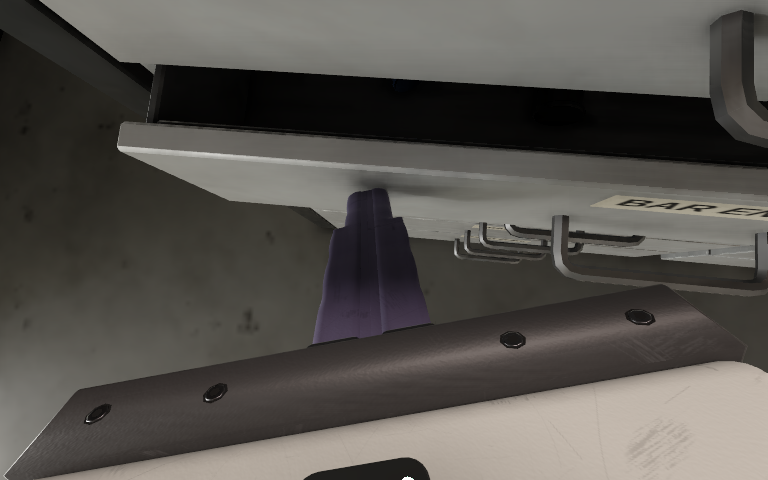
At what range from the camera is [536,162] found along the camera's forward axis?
0.544 feet

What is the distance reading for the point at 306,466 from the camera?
2.18 inches

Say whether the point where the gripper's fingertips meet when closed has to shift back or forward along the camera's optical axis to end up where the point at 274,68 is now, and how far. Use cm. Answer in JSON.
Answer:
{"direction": "back", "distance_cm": 4.0}

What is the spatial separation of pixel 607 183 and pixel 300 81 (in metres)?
0.231

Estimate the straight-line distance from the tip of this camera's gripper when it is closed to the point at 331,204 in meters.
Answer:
0.066

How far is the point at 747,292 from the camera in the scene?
0.713 ft

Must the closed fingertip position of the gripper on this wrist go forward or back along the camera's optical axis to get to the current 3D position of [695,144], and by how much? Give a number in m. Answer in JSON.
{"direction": "forward", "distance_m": 0.064}

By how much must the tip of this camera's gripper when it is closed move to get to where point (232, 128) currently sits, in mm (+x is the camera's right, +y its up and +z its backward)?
(-70, 40, 17)

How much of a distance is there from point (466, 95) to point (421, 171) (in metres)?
0.147

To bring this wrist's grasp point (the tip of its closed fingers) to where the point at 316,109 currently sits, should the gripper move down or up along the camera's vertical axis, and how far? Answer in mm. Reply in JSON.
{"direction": "up", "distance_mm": 85}

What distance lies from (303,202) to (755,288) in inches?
11.15

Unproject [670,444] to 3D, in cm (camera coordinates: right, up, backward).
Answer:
(3.7, -2.7, -4.9)

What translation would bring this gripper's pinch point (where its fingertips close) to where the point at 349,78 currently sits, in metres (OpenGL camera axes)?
(-0.020, 0.109, -0.084)

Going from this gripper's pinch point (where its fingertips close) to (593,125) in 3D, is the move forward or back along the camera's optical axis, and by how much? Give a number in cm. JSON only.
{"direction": "forward", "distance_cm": 6.9}

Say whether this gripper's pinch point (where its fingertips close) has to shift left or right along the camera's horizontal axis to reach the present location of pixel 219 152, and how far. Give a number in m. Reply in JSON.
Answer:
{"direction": "left", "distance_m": 0.070}

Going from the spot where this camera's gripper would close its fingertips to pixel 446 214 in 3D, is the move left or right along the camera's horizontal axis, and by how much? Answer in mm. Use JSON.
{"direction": "right", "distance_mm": 51}

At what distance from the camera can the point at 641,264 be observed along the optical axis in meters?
0.839

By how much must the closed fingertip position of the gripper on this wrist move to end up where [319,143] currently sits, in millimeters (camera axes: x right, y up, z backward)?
(-22, 28, 35)

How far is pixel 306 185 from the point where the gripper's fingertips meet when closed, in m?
0.040

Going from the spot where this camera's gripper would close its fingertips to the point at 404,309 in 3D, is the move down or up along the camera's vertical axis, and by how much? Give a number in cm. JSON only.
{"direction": "down", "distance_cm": 3.6}
